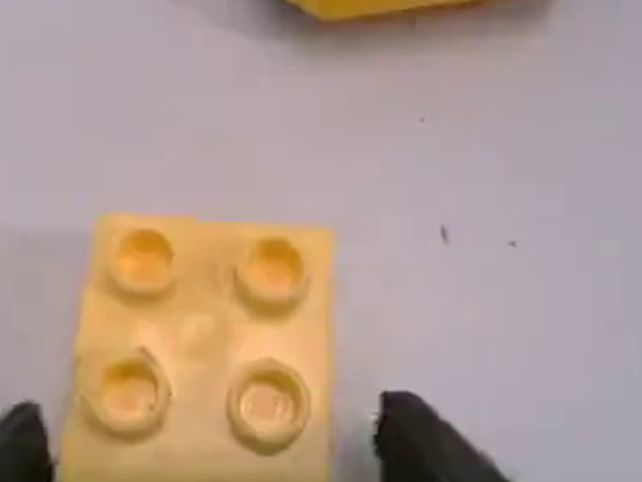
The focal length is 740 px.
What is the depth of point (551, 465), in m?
0.102
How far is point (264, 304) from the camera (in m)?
0.089
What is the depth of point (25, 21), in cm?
14.0
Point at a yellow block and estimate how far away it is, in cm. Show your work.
Pixel: (192, 473)
Edges: (67, 415), (329, 415)
Apparent size = 329 - 67 = 262 px
Physical size ≈ 3.0 cm
Distance = focal length * physical size / apparent size = 740 * 3.0 / 262 = 8.5 cm
